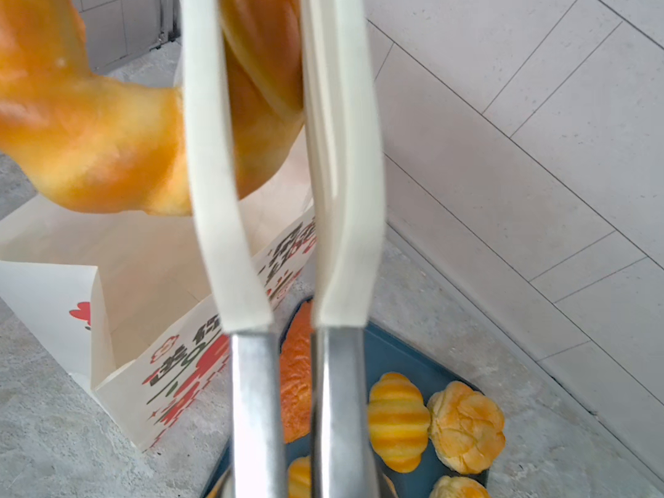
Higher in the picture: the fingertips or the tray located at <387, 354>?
the tray located at <387, 354>

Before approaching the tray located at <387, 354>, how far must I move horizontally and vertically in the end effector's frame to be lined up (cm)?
right: 11.6 cm / down: 24.3 cm

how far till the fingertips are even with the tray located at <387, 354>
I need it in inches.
13.0 in

